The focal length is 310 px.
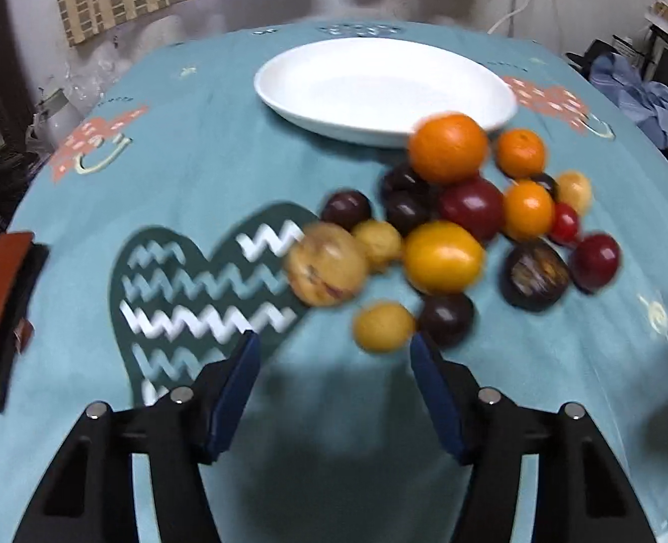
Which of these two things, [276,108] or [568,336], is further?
[276,108]

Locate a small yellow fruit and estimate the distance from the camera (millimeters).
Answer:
[384, 327], 133 millimeters

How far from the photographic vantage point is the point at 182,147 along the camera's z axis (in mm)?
235

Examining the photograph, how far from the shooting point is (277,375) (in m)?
0.137

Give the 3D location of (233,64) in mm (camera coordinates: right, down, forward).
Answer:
(-144, -294, 352)

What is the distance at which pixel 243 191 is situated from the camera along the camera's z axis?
0.201m

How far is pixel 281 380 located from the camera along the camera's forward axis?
0.446 feet

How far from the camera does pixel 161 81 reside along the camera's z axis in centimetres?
34.8

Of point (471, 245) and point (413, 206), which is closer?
point (471, 245)

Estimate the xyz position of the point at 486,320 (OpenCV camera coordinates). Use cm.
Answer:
(8.1, 2.7, 14.9)

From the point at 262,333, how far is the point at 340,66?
32.1cm

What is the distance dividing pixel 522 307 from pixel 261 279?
14.6 centimetres

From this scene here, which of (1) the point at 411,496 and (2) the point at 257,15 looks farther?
(2) the point at 257,15

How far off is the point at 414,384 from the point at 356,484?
0.177ft

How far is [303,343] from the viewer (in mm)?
145

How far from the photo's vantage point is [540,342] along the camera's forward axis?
0.140m

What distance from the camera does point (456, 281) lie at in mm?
139

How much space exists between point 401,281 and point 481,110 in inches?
8.58
